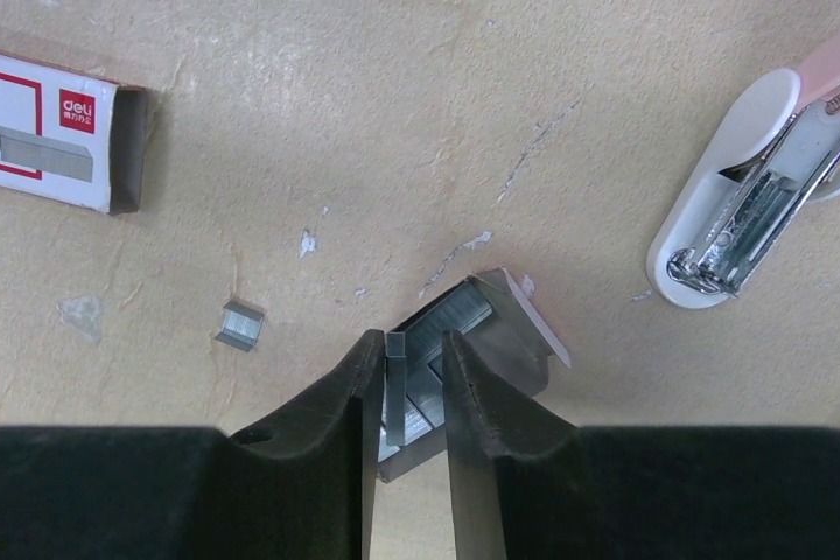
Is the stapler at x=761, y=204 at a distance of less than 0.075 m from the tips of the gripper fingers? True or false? False
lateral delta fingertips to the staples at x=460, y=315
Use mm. Right by 14 mm
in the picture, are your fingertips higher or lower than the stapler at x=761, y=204 Lower
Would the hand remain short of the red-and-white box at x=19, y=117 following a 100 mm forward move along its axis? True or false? False
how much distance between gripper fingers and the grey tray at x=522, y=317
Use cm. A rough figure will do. 3 cm
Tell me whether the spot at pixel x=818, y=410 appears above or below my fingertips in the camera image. Below
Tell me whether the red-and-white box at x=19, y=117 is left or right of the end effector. Left
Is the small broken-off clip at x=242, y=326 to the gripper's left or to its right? Left
